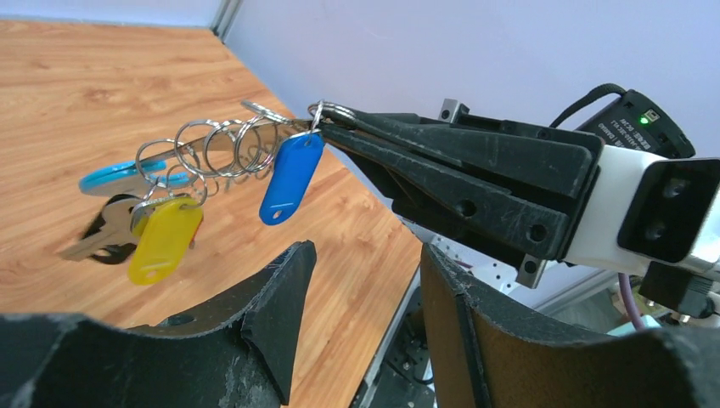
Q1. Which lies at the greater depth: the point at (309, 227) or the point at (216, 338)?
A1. the point at (309, 227)

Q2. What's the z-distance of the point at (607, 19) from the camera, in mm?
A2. 619 mm

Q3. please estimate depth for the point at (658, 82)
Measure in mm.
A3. 625 mm

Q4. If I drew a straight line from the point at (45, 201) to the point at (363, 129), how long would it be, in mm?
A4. 416 mm

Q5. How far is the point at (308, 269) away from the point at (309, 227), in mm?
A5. 490 mm

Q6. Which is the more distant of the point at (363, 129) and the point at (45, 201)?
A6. the point at (45, 201)

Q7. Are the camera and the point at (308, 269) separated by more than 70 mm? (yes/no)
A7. yes

